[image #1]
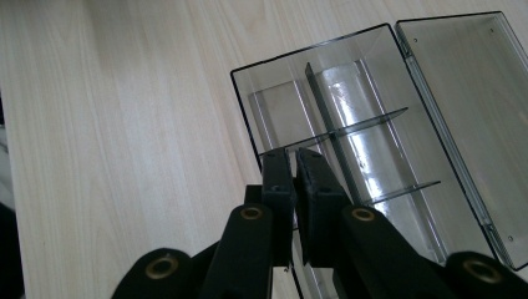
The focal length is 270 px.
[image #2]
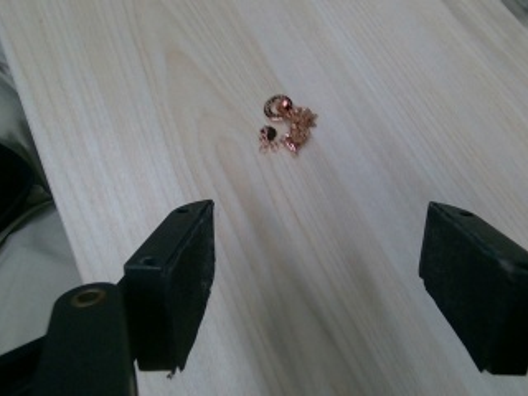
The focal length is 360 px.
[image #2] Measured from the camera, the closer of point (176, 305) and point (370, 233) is point (176, 305).
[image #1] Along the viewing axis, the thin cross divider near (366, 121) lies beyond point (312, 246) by 139 millimetres.
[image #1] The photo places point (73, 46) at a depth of 263 millimetres.
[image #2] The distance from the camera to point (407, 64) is 154 millimetres.
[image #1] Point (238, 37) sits 255 millimetres from the camera.
